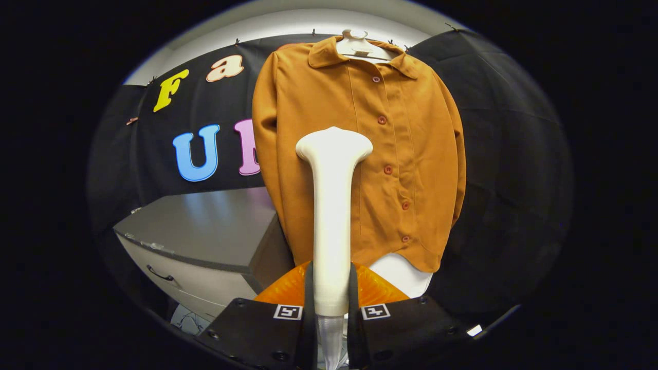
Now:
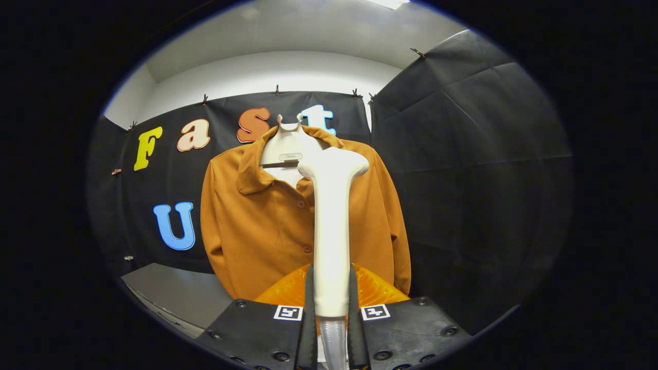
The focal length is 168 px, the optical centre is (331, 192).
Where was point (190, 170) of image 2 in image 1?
[220, 95]
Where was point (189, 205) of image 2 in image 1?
[216, 128]
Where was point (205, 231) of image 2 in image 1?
[259, 105]
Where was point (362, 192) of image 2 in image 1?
[429, 88]
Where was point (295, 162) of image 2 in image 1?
[365, 55]
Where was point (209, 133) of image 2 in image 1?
[243, 64]
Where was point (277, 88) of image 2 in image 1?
[314, 31]
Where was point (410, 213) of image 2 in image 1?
hidden
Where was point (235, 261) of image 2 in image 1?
[294, 134]
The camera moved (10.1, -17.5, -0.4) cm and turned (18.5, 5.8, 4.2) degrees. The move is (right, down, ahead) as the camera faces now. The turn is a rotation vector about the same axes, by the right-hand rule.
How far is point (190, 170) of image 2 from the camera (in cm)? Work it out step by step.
In image 1: (220, 95)
Lens distortion: too large to triangulate
Depth by eye ≈ 67.6 cm
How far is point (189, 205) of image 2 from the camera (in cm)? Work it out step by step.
In image 1: (216, 128)
Lens distortion: too large to triangulate
Depth by eye ≈ 65.9 cm
